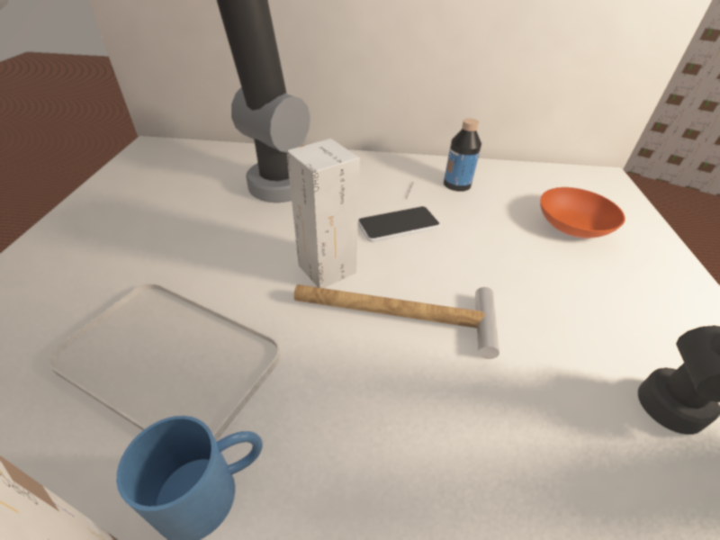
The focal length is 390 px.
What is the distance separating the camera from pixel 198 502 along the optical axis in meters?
0.323

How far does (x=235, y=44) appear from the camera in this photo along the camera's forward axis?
1.975 feet

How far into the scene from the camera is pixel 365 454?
425 millimetres

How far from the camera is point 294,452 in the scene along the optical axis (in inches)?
16.71

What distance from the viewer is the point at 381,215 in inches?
29.23

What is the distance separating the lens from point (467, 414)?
0.462 metres

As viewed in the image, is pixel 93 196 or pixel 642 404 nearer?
pixel 642 404

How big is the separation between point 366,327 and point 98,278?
16.65 inches

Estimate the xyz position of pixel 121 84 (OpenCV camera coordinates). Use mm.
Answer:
(-549, -429, 910)

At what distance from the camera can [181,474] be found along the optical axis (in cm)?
40.1

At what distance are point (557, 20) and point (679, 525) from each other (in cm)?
81.8

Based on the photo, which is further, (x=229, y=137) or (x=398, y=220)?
(x=229, y=137)

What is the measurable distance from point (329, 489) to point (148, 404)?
0.762 feet

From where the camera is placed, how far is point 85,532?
26.3 cm

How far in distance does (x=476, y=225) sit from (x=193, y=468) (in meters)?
0.590

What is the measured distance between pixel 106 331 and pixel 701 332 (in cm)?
71.3

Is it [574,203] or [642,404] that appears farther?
[574,203]

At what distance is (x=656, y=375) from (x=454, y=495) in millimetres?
284

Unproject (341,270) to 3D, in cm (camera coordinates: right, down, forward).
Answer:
(-2.8, 0.1, 60.8)

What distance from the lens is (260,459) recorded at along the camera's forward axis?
418 mm

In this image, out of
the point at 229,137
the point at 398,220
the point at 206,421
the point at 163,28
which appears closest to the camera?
the point at 206,421

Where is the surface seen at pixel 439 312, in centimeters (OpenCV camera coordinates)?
(11.0, 5.9, 54.7)

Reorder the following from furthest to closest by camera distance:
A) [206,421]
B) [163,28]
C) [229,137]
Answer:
[229,137] > [163,28] > [206,421]
